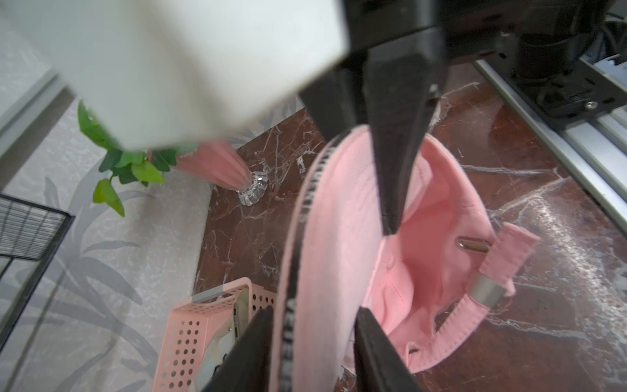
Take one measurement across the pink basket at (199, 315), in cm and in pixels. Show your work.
True size: about 22.7 cm
Opposite edges: (155, 373), (250, 280)
Size in pixels = sqrt((250 - 155)^2 + (373 - 280)^2) = 133 px
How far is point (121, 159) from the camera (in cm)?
29.9
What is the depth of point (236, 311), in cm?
31.6
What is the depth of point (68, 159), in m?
0.45
